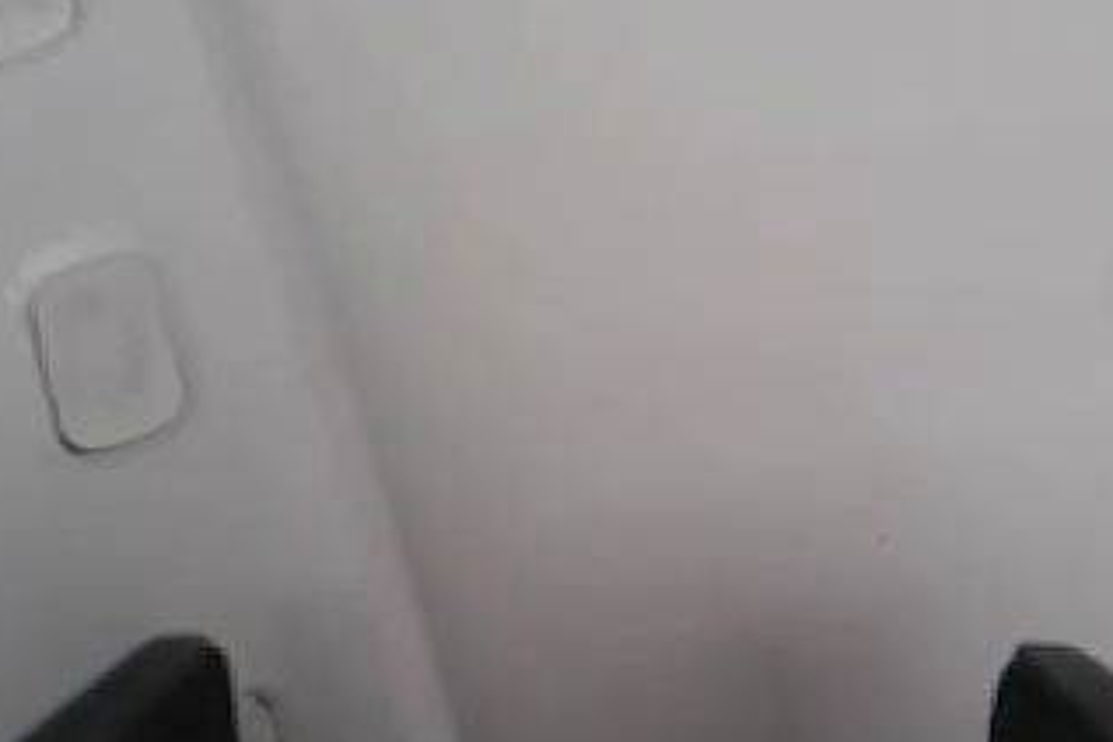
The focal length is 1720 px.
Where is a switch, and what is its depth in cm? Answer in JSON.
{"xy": [113, 376], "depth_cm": 14.7}
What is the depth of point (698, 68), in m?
0.187
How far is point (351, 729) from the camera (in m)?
0.134
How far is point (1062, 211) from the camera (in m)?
0.176
